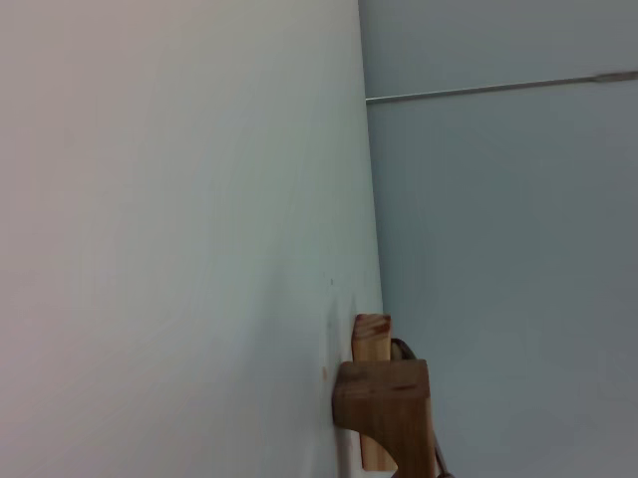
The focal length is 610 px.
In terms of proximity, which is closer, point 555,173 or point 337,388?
point 337,388

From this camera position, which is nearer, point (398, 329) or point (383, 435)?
point (383, 435)

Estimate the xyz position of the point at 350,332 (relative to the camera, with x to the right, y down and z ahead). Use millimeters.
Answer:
(16, 39, 259)

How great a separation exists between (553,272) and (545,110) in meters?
0.129

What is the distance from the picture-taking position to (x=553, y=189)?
18.76 inches

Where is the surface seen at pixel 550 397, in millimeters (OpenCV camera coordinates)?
(203, 133, 522)

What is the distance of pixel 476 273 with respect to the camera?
19.88 inches

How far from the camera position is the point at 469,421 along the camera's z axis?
0.543m

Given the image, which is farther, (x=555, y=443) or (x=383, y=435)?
(x=555, y=443)

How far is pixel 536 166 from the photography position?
0.475m

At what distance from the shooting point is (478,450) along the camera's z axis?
0.551m

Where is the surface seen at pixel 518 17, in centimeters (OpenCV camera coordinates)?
(15.1, -16.5, 45.0)

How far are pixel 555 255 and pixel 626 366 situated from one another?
0.112 meters

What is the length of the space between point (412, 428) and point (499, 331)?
35.4 centimetres

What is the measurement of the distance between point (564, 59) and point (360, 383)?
35.4 cm

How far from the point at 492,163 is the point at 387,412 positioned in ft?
1.108

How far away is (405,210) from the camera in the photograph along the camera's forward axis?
50.2cm

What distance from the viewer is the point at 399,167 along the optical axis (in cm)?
49.6

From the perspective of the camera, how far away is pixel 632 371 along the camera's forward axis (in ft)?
1.646

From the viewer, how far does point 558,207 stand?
47.9 centimetres

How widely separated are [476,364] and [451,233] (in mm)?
119
